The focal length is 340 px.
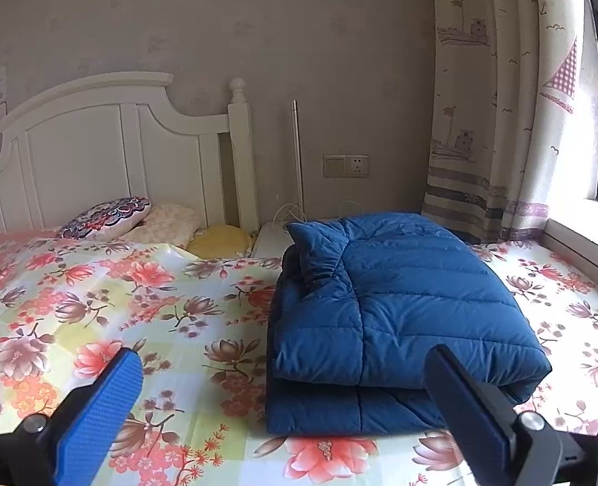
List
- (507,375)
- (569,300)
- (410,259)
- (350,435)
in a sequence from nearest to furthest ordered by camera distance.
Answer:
(507,375)
(350,435)
(410,259)
(569,300)

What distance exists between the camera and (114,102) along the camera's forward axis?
1148mm

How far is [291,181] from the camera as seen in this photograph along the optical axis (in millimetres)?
1295

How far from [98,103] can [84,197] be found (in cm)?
41.4

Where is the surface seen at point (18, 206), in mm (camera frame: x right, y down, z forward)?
(-1399, -196, 1290)

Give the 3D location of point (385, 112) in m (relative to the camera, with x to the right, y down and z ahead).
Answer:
(0.327, -0.492, 1.201)

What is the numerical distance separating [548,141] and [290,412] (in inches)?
26.05

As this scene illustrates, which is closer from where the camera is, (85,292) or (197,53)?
(85,292)

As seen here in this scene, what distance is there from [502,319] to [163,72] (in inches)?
53.04

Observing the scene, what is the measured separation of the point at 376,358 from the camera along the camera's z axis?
23.9cm

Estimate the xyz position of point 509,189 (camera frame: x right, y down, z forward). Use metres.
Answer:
(0.454, -0.119, 0.634)

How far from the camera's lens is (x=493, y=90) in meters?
0.793

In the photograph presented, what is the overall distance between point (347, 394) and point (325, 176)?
3.614 ft

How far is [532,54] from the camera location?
0.494m

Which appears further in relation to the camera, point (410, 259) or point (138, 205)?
point (138, 205)

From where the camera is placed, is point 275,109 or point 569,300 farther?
point 275,109

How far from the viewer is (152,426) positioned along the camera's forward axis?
0.899 ft

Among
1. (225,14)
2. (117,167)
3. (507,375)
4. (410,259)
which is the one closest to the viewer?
(507,375)

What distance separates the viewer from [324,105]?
1.198 metres

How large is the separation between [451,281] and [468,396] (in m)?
0.248

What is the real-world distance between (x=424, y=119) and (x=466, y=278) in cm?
107.9

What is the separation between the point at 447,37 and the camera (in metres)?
0.882

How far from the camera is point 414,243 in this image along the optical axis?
1.312ft
